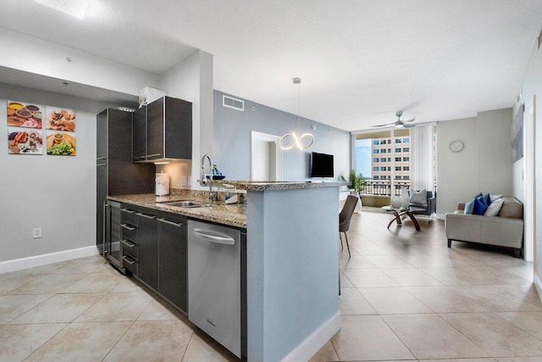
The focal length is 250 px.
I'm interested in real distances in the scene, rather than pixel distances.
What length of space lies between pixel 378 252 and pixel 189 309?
2.97 meters

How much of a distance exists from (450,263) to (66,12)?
512 cm

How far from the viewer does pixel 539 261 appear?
2.45 metres

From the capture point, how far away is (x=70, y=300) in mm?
2295

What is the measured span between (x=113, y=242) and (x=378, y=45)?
155 inches

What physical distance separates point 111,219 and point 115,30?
6.97 ft

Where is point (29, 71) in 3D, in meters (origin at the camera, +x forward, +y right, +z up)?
(2.65, -2.57, 1.16)

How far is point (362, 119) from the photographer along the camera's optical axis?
6719 mm

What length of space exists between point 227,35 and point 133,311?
2857mm

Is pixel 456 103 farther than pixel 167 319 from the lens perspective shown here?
Yes

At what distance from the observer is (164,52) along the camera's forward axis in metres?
3.08

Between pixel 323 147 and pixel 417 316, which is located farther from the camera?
pixel 323 147

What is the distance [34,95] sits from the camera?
312 centimetres

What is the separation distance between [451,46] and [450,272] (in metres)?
2.68

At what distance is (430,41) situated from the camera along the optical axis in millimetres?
2805

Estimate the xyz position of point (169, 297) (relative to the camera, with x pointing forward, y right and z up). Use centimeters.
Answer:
(205, -83, -96)

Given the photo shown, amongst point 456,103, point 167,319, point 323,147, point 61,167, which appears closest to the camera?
point 167,319

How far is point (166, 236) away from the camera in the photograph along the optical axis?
204 cm

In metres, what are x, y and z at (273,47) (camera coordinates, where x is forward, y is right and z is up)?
(3.00, 0.03, 1.60)

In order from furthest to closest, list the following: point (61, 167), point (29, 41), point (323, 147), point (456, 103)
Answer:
point (323, 147), point (456, 103), point (61, 167), point (29, 41)

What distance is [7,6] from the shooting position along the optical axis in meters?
2.24

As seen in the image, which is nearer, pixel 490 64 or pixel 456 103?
pixel 490 64

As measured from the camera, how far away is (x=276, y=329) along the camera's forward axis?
1368mm
